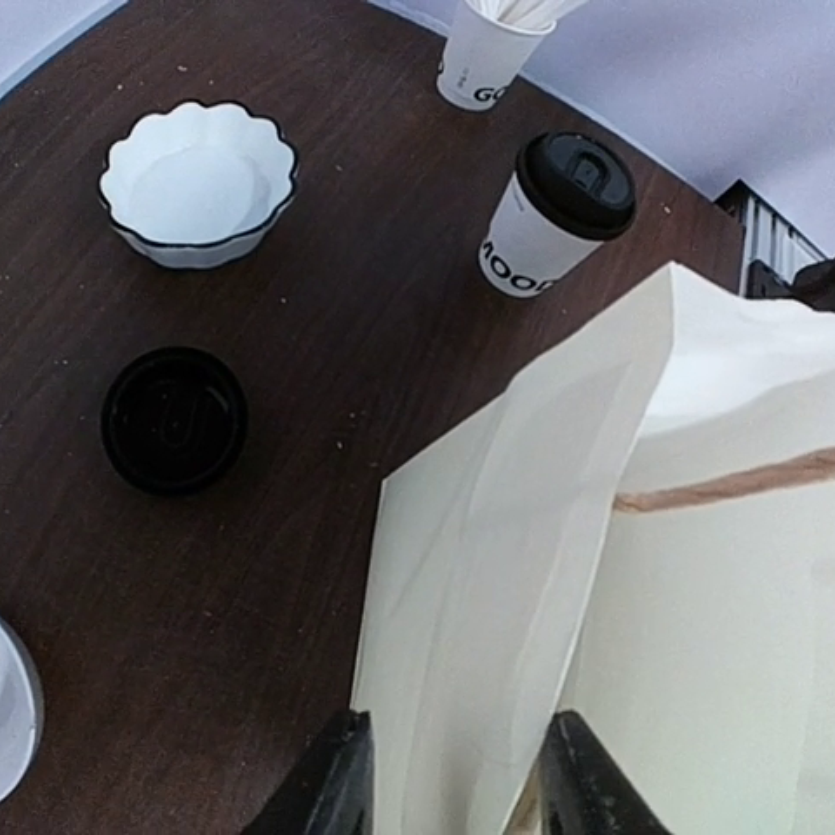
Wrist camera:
Lining the jaws up with the plain white bowl at (199, 181) requires a translation of eight inches left and four inches up.
With respect to the fingers, the lid at (176, 407) is located on the left.
Counting only the direction the gripper points, the lid at (176, 407) is ahead of the jaw tips by nine inches.
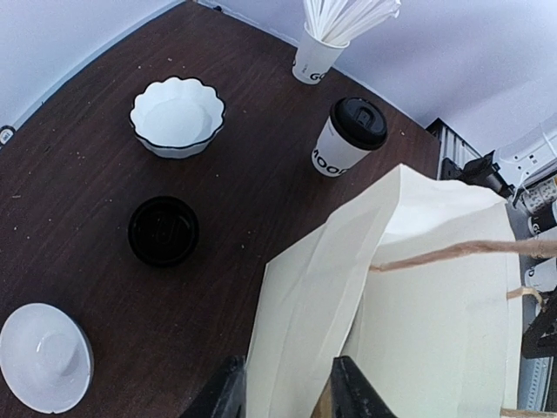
Lining the jaws up with the plain white bowl at (177, 117) requires a translation of seven inches left and two inches up.
With respect to the fingers, the lid at (163, 230) is located on the left.
Counting only the direction the gripper points, the plain white bowl at (177, 117) is ahead of the jaw tips by fifteen inches.
